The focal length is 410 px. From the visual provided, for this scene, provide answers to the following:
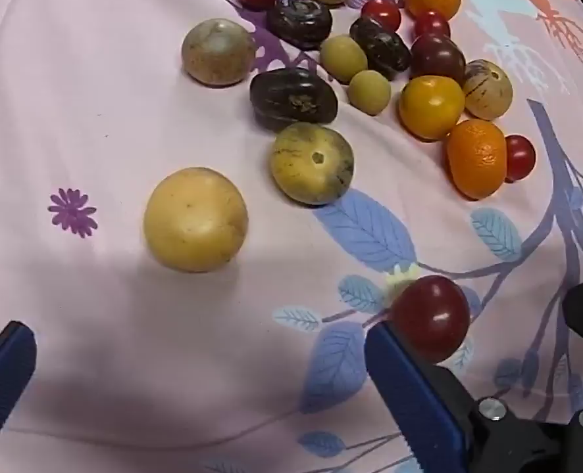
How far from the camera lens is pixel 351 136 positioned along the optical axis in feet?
0.74

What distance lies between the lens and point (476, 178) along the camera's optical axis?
0.695 feet

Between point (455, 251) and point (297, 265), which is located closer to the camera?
point (297, 265)

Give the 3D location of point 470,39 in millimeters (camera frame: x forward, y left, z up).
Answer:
(293, -162, 160)

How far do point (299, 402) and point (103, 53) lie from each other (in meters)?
0.22

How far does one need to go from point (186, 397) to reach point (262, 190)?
10.7 centimetres

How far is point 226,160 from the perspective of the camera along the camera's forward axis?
20.4 centimetres

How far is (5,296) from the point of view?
0.15m

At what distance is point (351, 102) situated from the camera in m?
0.23

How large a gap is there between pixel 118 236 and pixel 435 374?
0.492ft

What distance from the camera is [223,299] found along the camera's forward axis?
0.18 meters

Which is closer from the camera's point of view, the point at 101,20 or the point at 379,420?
the point at 379,420

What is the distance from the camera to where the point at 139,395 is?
158 millimetres

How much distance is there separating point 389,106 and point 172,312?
0.577 feet

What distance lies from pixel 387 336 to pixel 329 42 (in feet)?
0.60

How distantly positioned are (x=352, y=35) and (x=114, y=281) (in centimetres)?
20.2

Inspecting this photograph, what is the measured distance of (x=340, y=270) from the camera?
7.93 inches

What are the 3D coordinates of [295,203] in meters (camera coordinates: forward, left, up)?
(0.206, -0.002, 0.016)

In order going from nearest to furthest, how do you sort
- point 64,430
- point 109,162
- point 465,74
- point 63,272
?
1. point 64,430
2. point 63,272
3. point 109,162
4. point 465,74

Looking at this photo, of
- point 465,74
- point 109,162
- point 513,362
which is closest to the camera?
point 109,162

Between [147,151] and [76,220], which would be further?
[147,151]

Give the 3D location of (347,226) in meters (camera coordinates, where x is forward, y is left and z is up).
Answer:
(0.209, -0.029, 0.005)

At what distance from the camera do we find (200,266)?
0.563 feet
